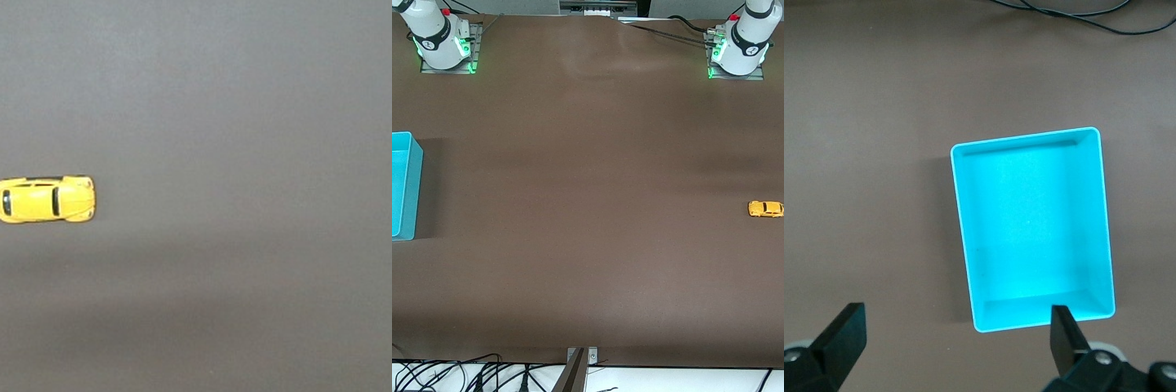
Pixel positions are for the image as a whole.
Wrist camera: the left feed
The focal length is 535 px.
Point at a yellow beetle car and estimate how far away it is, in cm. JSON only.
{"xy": [43, 198], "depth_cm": 53.4}
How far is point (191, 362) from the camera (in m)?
0.59
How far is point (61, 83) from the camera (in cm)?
55.0
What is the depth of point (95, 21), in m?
0.54
